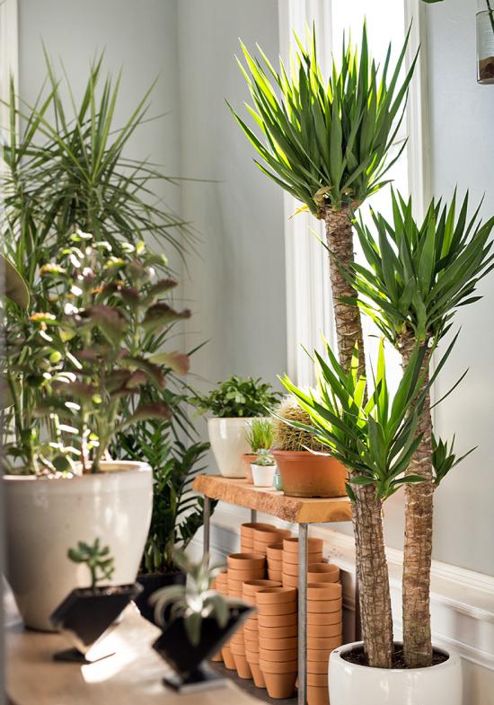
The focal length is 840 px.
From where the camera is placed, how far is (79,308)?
1.24ft

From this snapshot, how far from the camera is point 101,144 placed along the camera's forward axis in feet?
5.53

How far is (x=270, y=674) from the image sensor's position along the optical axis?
2000 mm

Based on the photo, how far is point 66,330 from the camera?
0.38 metres

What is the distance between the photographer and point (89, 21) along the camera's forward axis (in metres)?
3.64

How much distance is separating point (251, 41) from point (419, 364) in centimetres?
183

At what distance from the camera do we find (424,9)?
202cm

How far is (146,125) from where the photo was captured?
340 cm

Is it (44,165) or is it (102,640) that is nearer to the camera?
(102,640)

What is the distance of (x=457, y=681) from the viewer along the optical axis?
163cm

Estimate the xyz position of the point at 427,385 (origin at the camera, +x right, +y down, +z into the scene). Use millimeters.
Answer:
(329, 61, 1539)

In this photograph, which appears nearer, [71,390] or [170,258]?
[71,390]

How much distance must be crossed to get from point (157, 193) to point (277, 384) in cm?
103

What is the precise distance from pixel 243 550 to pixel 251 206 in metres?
1.16

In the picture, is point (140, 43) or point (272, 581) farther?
point (272, 581)

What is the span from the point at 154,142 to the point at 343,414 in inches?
87.6

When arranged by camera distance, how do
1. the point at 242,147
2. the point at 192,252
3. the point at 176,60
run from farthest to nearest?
the point at 192,252 → the point at 242,147 → the point at 176,60

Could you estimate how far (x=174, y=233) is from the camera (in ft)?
10.9

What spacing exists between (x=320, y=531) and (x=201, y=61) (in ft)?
4.54

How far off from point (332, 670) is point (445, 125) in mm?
1234

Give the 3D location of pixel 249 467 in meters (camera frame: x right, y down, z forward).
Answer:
(0.01, 0.32, 2.35)

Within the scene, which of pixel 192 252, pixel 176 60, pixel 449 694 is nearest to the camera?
pixel 176 60

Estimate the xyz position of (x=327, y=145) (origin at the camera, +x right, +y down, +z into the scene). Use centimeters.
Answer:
(15, -38, 156)
